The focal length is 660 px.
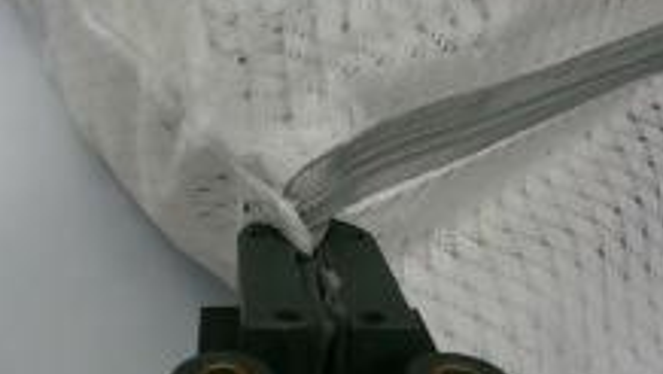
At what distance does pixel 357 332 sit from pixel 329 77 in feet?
0.253

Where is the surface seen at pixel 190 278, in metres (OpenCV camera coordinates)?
(-0.043, 0.027, 0.194)

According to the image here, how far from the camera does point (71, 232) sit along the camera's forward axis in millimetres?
191

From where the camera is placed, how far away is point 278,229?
0.111 m

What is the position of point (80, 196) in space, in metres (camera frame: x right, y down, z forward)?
(-0.079, 0.003, 0.201)

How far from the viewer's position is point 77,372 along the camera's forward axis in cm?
16.3

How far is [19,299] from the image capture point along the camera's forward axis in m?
0.171

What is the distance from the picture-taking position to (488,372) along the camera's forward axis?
7.5 centimetres

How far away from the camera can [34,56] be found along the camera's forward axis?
23.5 cm

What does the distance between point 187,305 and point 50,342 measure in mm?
40

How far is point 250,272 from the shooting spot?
92 millimetres

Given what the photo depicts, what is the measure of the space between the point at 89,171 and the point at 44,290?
4.7cm

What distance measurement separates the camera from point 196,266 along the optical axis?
197 millimetres

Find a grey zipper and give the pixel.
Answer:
(497, 104)
